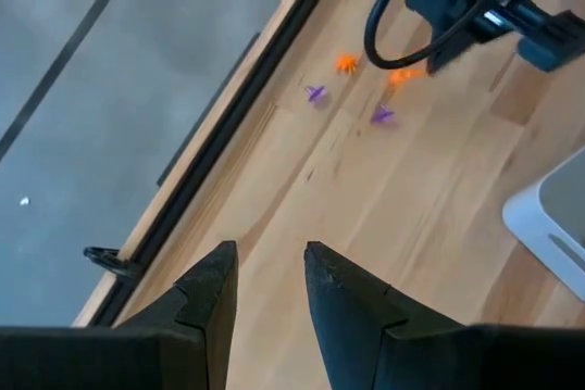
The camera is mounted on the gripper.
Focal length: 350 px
need to line up on the small orange plastic spider @ (347, 61), how much each way
In inches, please. Round it. Number only. Use signs: + is right and down.
[5, -3]

Determine if the end effector, advanced 7 inches along its pointing direction, would still be short of the small orange plastic spider @ (347, 61).
yes

